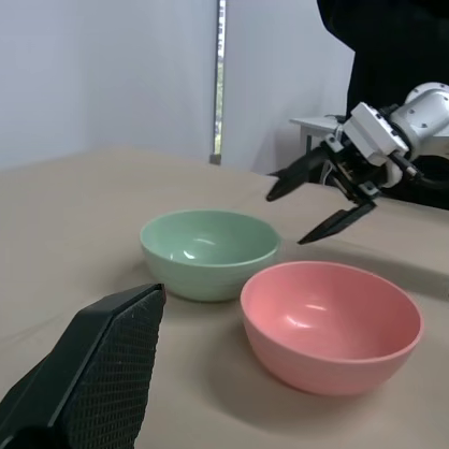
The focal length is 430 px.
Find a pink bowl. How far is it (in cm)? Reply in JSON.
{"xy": [330, 327], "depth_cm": 35.7}
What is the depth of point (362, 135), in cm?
39.0
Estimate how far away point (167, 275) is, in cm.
36.9
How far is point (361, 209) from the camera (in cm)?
42.9
